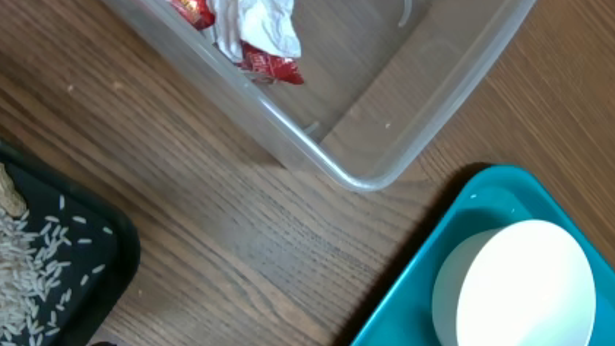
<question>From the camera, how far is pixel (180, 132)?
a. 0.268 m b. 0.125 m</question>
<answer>a</answer>
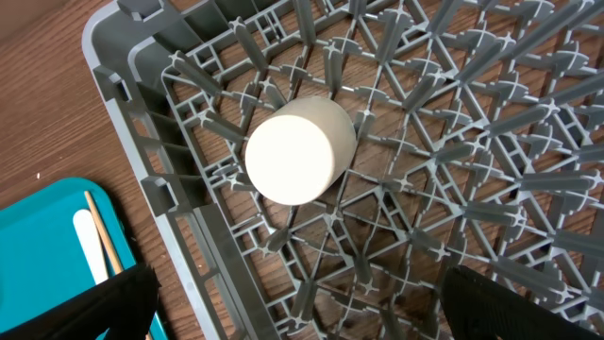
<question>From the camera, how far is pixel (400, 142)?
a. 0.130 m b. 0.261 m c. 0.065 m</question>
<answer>b</answer>
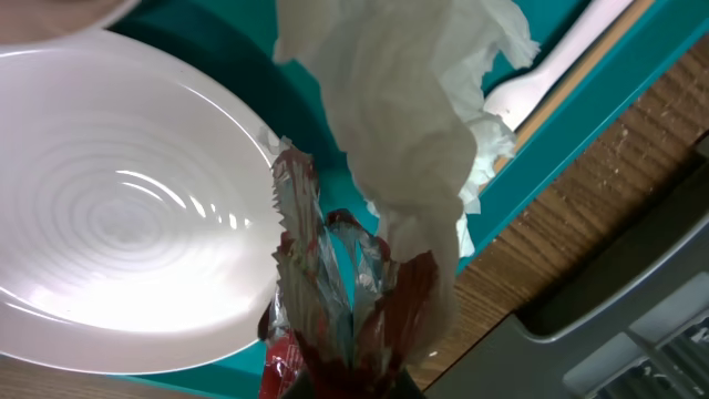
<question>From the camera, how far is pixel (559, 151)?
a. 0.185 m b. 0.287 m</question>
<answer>a</answer>
